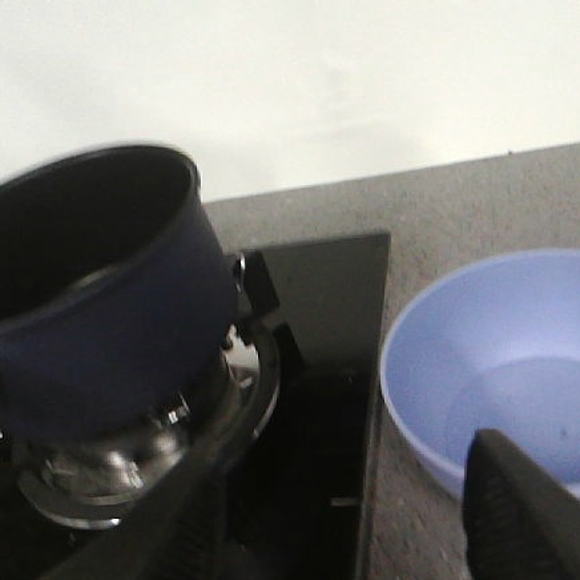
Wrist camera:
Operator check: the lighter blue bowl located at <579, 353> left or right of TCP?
right

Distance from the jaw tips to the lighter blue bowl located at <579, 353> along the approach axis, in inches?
9.2 inches

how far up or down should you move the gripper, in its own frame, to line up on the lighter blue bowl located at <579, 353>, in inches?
3.3 inches down

